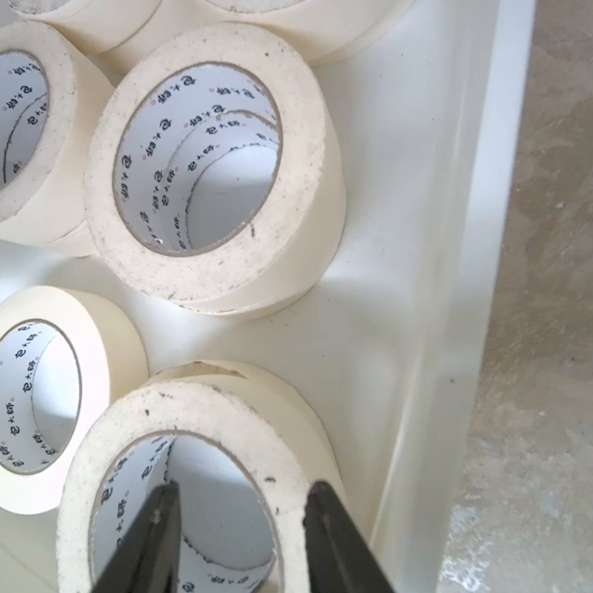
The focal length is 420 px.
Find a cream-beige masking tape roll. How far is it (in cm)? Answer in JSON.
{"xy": [28, 92], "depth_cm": 26.9}
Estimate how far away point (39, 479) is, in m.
0.223
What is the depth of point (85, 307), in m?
0.234
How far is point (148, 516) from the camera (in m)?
0.082
